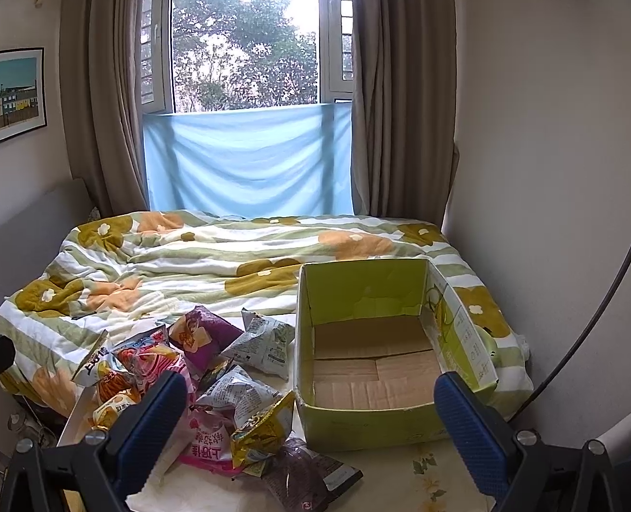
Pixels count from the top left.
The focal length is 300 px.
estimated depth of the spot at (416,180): 153 centimetres
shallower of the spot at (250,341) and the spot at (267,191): the spot at (250,341)
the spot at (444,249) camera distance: 117 centimetres
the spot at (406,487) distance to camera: 28 centimetres
